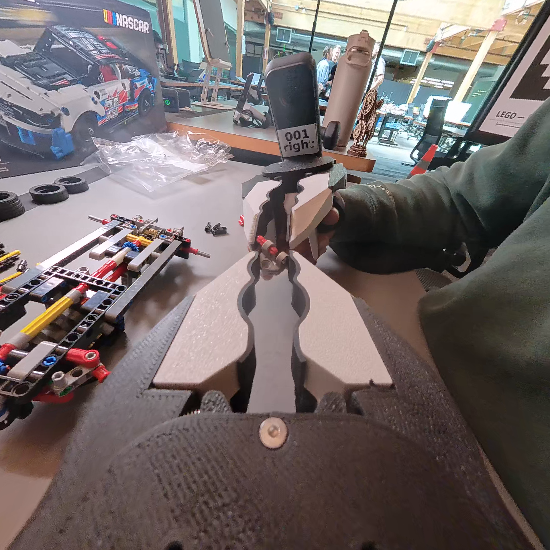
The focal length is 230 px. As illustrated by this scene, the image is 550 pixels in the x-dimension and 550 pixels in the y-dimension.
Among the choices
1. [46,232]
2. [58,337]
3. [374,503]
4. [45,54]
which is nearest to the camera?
[374,503]

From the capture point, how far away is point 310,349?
74mm

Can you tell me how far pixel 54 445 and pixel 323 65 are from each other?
11.151 feet

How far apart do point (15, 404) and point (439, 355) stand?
31.2cm

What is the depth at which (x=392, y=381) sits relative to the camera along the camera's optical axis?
6.5 cm

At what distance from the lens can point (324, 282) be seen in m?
0.10

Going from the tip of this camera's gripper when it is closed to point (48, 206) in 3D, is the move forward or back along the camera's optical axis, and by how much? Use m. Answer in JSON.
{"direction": "forward", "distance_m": 0.188}

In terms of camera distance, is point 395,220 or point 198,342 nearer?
point 198,342

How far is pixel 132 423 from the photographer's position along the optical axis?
0.06 metres

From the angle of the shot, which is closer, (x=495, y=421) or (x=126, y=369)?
(x=126, y=369)

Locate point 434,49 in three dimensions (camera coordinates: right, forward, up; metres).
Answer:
(3.342, 4.846, 4.743)

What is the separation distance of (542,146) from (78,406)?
47.2cm

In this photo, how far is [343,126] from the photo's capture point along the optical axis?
656 mm

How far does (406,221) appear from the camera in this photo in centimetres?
32.4

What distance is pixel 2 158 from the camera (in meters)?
0.38

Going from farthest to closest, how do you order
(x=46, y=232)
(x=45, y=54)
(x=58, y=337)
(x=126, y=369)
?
(x=45, y=54), (x=46, y=232), (x=58, y=337), (x=126, y=369)

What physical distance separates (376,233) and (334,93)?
536mm

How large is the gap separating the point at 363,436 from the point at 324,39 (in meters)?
7.03

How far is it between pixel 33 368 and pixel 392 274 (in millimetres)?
364

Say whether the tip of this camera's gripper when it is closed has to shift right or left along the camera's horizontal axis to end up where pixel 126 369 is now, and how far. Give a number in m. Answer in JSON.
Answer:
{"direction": "left", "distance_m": 0.043}

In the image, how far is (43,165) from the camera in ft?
1.40

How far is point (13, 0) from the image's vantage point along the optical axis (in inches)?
12.98

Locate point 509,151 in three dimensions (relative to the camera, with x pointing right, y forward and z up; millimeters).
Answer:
(269, 264, 142)

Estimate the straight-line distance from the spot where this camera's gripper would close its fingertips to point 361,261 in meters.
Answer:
0.21

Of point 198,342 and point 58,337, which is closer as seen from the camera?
point 198,342

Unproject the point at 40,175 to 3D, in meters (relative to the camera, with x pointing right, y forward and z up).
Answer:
(-0.424, 0.417, 0.179)

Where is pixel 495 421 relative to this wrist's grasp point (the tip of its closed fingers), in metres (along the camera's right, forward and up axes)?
(0.161, 0.016, -0.121)
